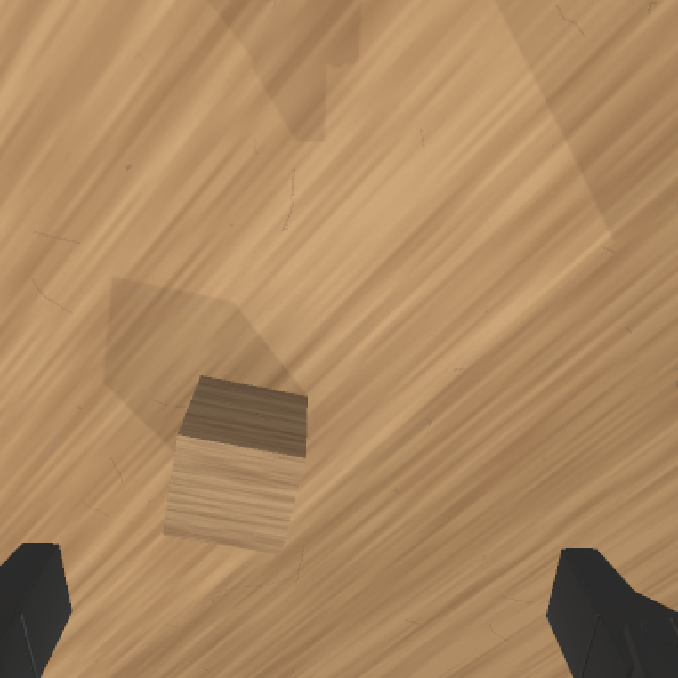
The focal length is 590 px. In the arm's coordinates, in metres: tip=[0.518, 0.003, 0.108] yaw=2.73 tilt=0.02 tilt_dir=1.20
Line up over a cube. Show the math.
Cube: pixel (237, 465)
Where the gripper would land: (313, 381)
Offset right in the picture ≈ -0.019 m
Offset up in the picture ≈ -0.007 m
Picture right, in the arm's axes = (cos(yaw), sin(yaw)) = (cos(2.73), sin(2.73)) = (-0.916, 0.400)
Picture up, in the arm's axes = (-sin(yaw), cos(yaw)) = (-0.400, -0.916)
Move = offset right × picture right + offset up × picture up = -0.019 × (-0.916, 0.400) + (-0.007) × (-0.400, -0.916) = (0.020, -0.001) m
New position = tip + move = (0.518, 0.003) + (0.020, -0.001) = (0.538, 0.002) m
Length of the move = √(0.020² + (-0.001)²) = 0.02002 m
Already lined up (within 0.02 m)? 0.02002 ≥ 0.02, so no
